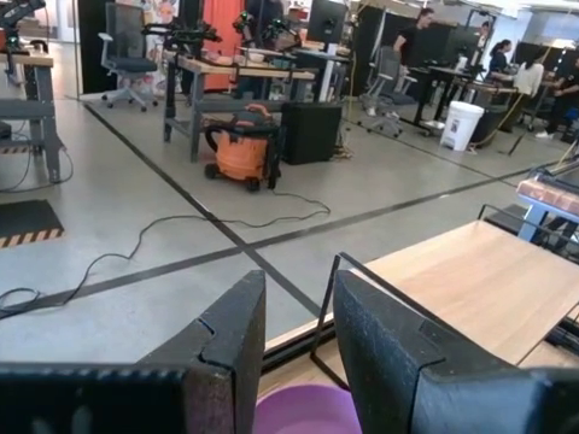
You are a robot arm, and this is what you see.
Operator: Does the camera see the spot at pixel [98, 92] from a shorter distance than the spot at pixel [369, 244]?
Robot: No
Operator: is the spot at pixel [313, 74] further away than 7 feet from cam
Robot: Yes
Operator: 11 feet — is the spot at pixel [174, 213] closer than that to the camera?
Robot: Yes
Operator: I need to know which of the spot at pixel [7, 308] and the spot at pixel [428, 206] is farther from the camera.
Robot: The spot at pixel [428, 206]
Operator: camera to the spot at pixel [279, 111] distance pls
Robot: Approx. 13 feet
Operator: Kindly provide the distance between the spot at pixel [174, 213] and the spot at pixel [7, 308].
Robot: Approx. 4 feet
